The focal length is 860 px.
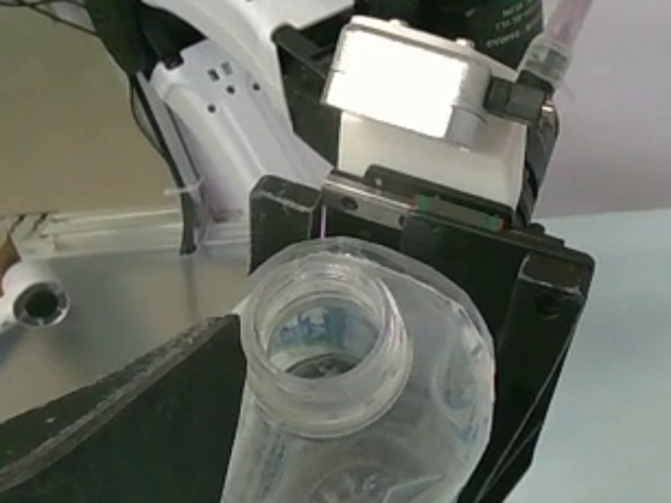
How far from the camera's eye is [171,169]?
3.108 ft

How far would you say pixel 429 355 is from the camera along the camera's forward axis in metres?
0.188

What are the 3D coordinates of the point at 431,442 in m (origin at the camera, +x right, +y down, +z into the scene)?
(0.021, 0.042, 0.187)

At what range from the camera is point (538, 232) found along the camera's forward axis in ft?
0.904

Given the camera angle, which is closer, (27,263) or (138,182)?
(27,263)

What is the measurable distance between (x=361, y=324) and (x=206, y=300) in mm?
725

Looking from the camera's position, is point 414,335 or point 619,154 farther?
point 619,154

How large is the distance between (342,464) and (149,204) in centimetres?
86.0

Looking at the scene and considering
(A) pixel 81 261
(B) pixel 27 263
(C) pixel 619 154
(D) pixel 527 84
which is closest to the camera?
(D) pixel 527 84

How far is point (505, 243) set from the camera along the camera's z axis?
26.6cm

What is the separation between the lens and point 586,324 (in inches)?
28.95

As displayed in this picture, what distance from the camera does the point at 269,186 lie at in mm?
283

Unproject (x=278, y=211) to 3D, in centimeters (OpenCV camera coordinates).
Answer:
(-1.7, -1.3, 28.0)

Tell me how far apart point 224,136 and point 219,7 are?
0.449 ft

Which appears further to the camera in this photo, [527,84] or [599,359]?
[599,359]

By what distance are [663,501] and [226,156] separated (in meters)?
0.389

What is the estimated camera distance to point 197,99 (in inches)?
22.93

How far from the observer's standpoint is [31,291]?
89.6 centimetres

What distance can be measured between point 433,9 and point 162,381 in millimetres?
217

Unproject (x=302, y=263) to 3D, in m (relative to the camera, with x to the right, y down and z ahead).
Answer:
(-0.007, 0.003, 0.193)

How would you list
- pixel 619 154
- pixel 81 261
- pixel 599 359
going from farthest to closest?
pixel 81 261 → pixel 619 154 → pixel 599 359

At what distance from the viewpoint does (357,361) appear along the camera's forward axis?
0.620ft

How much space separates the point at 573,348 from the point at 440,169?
486mm
